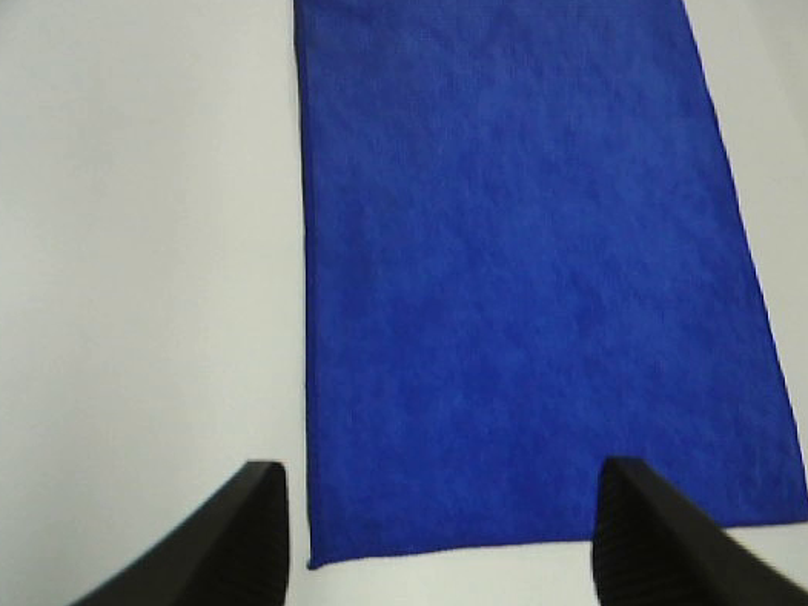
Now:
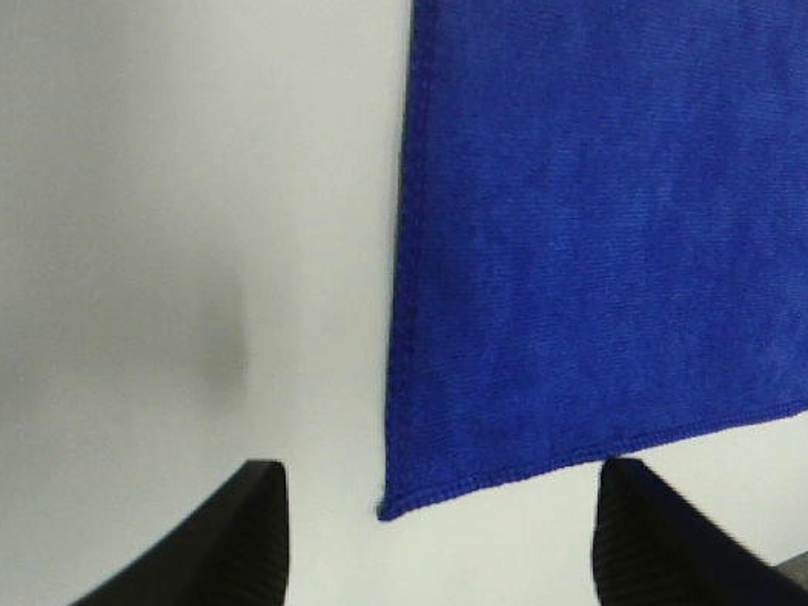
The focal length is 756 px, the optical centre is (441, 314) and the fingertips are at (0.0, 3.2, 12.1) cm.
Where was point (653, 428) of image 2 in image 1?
[487, 534]
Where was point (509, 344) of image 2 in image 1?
[376, 474]
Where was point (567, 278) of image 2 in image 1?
[406, 440]
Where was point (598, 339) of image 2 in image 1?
[435, 476]
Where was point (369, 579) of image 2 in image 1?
out of view
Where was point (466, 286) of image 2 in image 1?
[345, 443]
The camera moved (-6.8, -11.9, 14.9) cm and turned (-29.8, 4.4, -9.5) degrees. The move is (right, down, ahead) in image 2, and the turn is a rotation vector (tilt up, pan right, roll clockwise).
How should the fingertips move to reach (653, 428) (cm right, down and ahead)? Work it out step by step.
In image 1: (487, 534)
Lens distortion: small
Without the rotation = (487, 534) rotated by (29.8, -4.4, 9.5) degrees = (424, 133)
Disparity in y = 133 - 428 = -295 px
Pixels from centre = 133 - 314 = -181 px
Depth = (focal length * move down - pixels from centre * move ahead) / disparity = (756 * (-11.9) - (-181) * 14.9) / (-295) = (-8996.4 - (-2696.9)) / (-295) = -6299.5 / (-295) = 21.4 cm
Right of the camera = (x - centre x) * depth / focal length = (653 - 441) * 21.4 / 756 = 6.0 cm
Down from the camera = (y - centre y) * depth / focal length = (428 - 314) * 21.4 / 756 = 3.2 cm
From the fingertips = (right, down, depth) - fingertips = (6.0, 3.2, 21.4) - (0.0, 3.2, 12.1) = (6.0, 0.0, 9.3) cm
Is that point where the fingertips would close? no
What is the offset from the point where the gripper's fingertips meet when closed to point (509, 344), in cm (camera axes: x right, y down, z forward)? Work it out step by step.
In image 1: (376, 474)
Lens distortion: small
Without the rotation = (376, 474) rotated by (29.8, -4.4, 9.5) degrees = (320, 53)
Disparity in y = 53 - 344 = -291 px
Pixels from centre = 53 - 314 = -261 px
Depth = (focal length * move down - pixels from centre * move ahead) / disparity = (756 * (-11.9) - (-261) * 14.9) / (-291) = (-8996.4 - (-3888.9)) / (-291) = -5107.5 / (-291) = 17.6 cm
Right of the camera = (x - centre x) * depth / focal length = (509 - 441) * 17.6 / 756 = 1.6 cm
Down from the camera = (y - centre y) * depth / focal length = (344 - 314) * 17.6 / 756 = 0.7 cm
From the fingertips = (right, down, depth) - fingertips = (1.6, 0.7, 17.6) - (0.0, 3.2, 12.1) = (1.6, -2.5, 5.5) cm
Is that point where the fingertips would close? no
